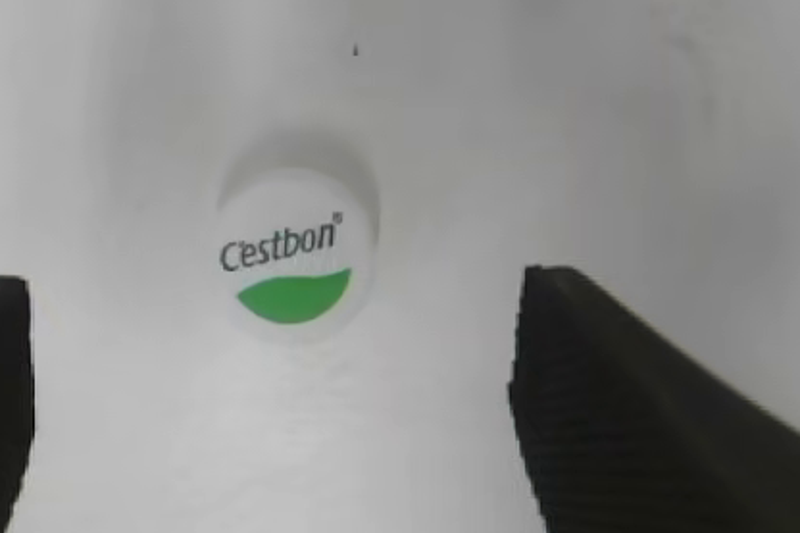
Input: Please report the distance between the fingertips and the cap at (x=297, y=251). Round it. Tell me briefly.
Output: Distance from the fingertips to the cap at (x=297, y=251): 5 cm.
